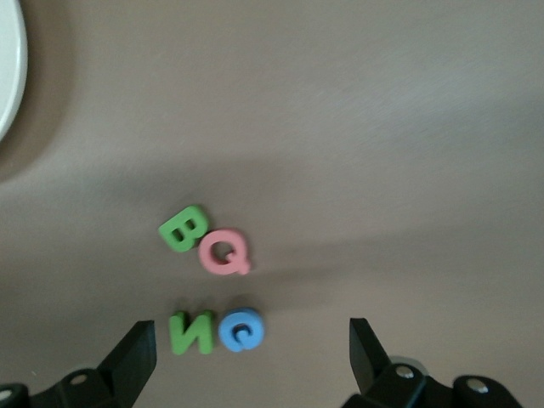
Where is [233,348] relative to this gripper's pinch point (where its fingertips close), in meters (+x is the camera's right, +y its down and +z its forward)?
(-0.019, 0.044, 0.074)

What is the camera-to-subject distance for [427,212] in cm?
22.8

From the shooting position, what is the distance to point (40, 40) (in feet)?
0.696

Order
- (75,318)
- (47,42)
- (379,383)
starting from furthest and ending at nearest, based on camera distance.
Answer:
(75,318) → (47,42) → (379,383)

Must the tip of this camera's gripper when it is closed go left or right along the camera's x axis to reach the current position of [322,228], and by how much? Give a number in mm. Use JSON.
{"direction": "right", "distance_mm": 45}

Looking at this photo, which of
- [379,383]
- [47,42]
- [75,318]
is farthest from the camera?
[75,318]

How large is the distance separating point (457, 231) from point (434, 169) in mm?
48

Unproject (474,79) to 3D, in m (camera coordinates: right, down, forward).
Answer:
(0.131, -0.083, 0.213)

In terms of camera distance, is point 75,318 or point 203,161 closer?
point 203,161

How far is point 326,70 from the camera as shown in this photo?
8.39 inches

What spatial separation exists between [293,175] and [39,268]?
7.77 inches

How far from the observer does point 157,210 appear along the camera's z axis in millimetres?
230

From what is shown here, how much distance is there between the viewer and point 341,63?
0.212 m

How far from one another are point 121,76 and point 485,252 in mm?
279

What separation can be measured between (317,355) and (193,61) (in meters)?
0.227

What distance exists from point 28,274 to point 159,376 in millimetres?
124

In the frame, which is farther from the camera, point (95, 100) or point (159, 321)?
point (159, 321)

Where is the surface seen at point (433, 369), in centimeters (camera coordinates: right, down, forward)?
(12.1, 12.5, 24.9)

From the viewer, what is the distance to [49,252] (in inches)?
9.32

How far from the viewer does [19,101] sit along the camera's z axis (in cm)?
19.7

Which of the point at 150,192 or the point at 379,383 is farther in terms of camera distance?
the point at 150,192

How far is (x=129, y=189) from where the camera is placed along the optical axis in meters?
0.228

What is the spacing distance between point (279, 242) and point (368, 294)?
76 millimetres

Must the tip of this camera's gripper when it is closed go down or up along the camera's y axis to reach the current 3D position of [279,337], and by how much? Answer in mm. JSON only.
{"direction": "down", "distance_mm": 40}

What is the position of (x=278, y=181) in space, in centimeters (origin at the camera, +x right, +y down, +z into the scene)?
(0.3, -1.6, 22.6)

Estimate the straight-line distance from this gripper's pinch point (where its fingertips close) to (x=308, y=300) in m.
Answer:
0.085

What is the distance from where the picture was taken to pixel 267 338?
24.6cm
